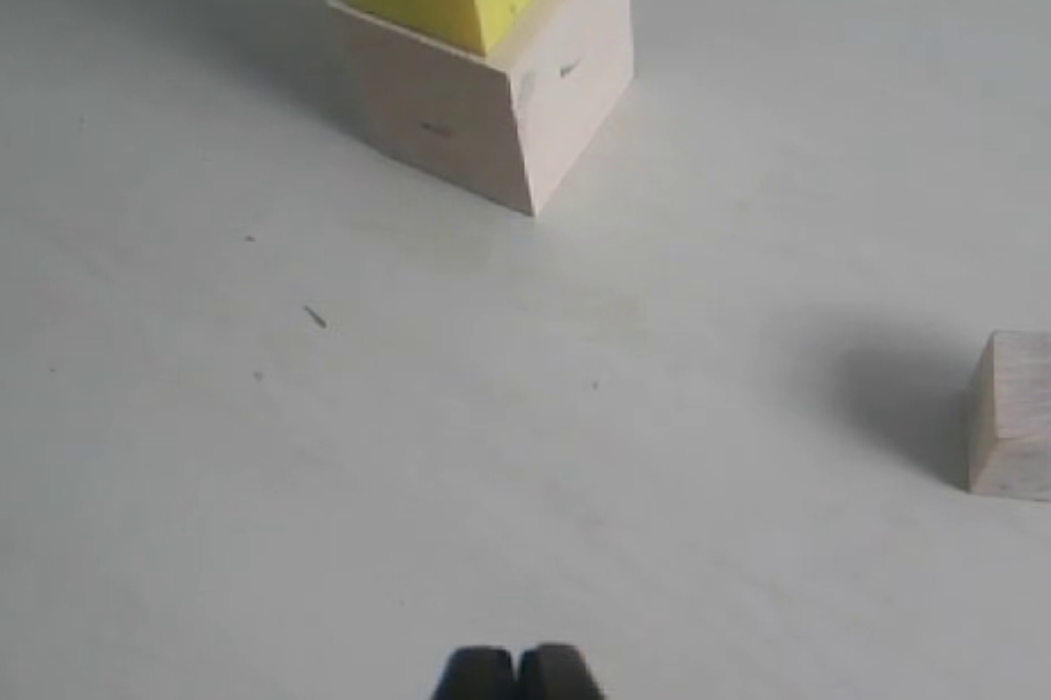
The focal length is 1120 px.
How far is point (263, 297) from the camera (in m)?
0.45
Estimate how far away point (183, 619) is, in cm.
39.4
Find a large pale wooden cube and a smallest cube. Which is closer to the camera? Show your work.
Large pale wooden cube: at (498, 121), depth: about 40.8 cm
Smallest cube: at (1049, 416), depth: about 33.6 cm
Depths: 33.6 < 40.8
Closer to the camera: smallest cube
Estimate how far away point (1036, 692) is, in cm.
34.0
